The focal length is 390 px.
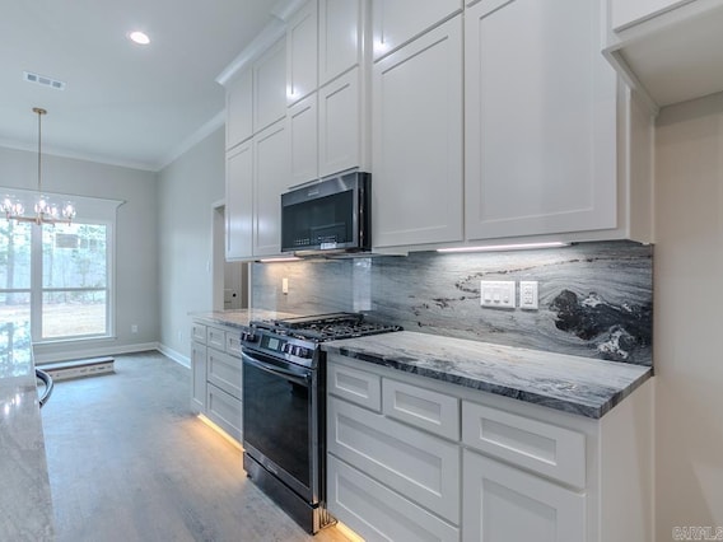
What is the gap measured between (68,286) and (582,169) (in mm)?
6673

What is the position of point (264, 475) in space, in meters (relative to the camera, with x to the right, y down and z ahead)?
(-0.58, 1.21, 2.30)

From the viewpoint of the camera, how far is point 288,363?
2.07 m

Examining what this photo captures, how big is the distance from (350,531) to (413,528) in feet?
1.69

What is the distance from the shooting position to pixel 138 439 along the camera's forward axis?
2.98 metres

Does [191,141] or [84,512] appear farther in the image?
[191,141]

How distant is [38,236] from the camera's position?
5.33 metres

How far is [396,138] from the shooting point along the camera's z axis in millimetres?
1944

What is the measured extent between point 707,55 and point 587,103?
302 millimetres

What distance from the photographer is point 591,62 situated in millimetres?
1317

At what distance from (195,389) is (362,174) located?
250 cm

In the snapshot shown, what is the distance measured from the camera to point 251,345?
94.8 inches

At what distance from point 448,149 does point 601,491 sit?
1321 mm

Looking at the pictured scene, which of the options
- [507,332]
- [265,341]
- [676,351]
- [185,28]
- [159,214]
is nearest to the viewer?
[676,351]

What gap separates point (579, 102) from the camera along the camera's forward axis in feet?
4.43

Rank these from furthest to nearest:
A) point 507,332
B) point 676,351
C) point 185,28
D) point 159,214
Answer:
point 159,214 > point 185,28 > point 507,332 > point 676,351

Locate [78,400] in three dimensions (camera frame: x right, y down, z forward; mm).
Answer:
(-2881, 1312, 3859)

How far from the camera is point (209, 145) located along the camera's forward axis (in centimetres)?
471

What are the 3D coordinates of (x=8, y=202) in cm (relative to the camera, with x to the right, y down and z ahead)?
(-361, -69, 384)

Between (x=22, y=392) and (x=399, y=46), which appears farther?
(x=399, y=46)

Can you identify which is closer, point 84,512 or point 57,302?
point 84,512

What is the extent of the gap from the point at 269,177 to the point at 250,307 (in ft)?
4.65

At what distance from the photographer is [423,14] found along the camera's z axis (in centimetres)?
180
